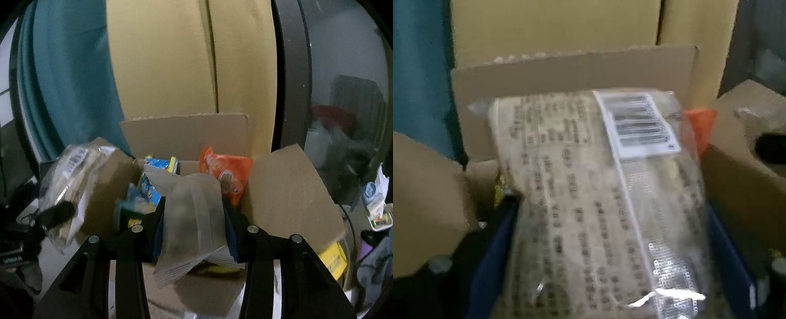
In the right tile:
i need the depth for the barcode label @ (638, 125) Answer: 12.6 cm
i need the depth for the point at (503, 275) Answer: 9.6 cm
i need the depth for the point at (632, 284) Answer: 9.6 cm
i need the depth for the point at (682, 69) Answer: 33.6 cm
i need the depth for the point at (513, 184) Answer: 11.6 cm
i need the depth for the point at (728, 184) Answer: 33.4 cm
